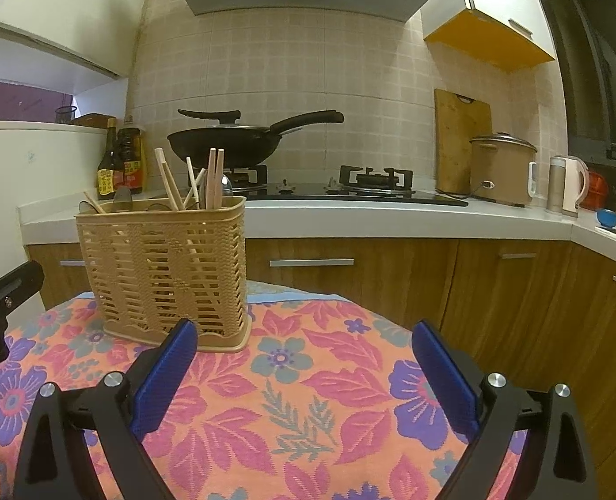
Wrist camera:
The z-distance from the camera to the rice cooker @ [503, 167] is 71 cm.
The vector from the cutting board @ [462, 144] to the rice cooker @ [503, 167] has a length of 31 cm.
Measured from the camera, the cutting board @ [462, 144] is 97 cm away.
